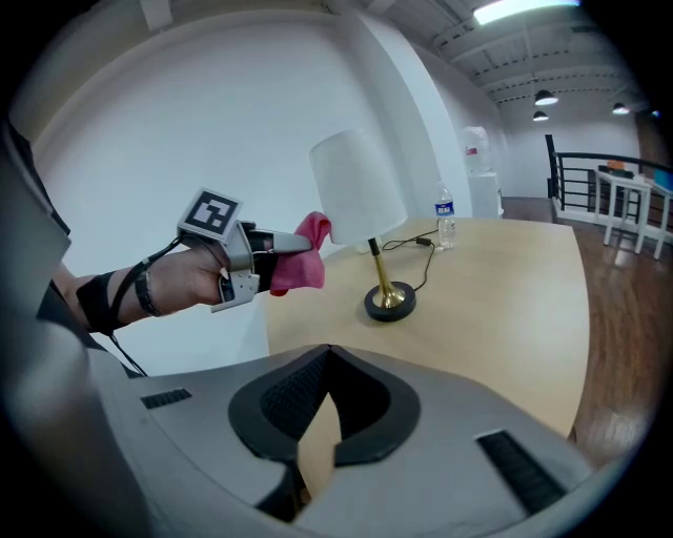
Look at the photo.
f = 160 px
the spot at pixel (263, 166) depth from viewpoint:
27.7 inches
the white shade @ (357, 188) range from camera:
8.8 inches
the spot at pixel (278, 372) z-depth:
2.7 inches
